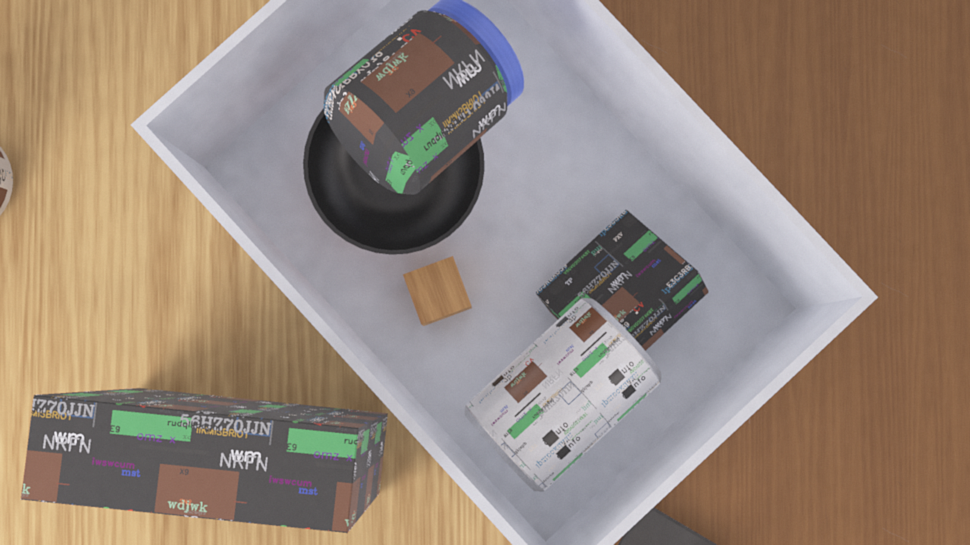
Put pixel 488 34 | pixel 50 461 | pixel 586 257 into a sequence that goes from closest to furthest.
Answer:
pixel 50 461 < pixel 488 34 < pixel 586 257

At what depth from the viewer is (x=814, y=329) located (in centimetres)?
81.6

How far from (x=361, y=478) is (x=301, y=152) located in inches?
11.28

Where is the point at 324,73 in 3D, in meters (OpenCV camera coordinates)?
(-0.118, -0.146, 0.961)

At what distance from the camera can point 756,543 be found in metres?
0.943

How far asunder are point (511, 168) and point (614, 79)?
114 mm

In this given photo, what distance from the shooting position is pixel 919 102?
3.170 feet

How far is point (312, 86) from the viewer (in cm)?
96.0

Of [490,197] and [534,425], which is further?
[490,197]

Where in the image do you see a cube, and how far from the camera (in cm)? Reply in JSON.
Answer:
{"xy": [437, 291], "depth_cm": 91.2}

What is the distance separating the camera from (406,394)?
2.942 feet

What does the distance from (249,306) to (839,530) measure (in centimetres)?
45.6

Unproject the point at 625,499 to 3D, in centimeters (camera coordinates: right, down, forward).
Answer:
(8.9, 14.3, 82.8)

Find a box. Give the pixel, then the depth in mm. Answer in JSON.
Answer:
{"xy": [205, 457], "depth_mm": 721}

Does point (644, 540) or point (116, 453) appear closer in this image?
point (116, 453)

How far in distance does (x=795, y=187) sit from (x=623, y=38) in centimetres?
23.5

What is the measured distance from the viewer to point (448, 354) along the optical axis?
3.106 feet

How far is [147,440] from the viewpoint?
72.1 cm

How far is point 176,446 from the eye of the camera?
28.39 inches
